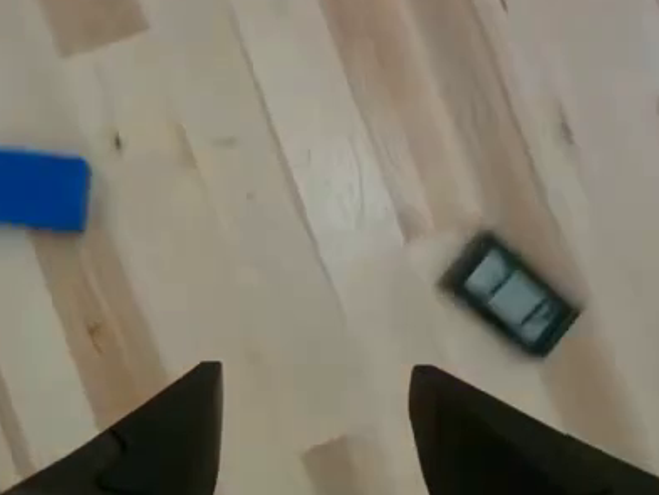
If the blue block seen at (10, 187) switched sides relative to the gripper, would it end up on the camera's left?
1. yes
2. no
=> 2
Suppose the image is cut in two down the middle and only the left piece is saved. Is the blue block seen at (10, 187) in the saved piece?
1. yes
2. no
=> 1
